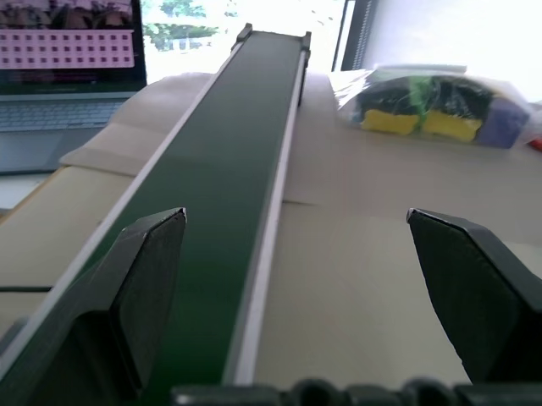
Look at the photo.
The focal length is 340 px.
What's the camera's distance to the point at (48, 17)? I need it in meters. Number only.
0.580

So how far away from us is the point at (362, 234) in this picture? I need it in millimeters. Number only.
281

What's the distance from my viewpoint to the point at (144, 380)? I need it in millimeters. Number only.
67

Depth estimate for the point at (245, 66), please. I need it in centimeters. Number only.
37.2

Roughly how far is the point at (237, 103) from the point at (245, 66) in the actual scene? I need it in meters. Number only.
0.101

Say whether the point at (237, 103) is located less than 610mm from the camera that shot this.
yes

